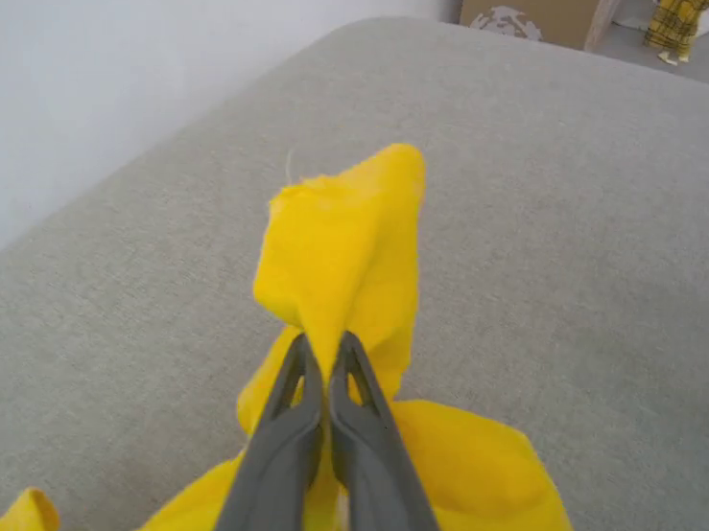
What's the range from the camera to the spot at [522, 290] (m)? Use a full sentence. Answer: The spot at [522, 290] sits 0.264 metres from the camera.
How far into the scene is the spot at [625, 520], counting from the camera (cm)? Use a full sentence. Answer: The spot at [625, 520] sits 18.4 centimetres from the camera.
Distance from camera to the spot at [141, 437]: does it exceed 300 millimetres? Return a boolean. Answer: False
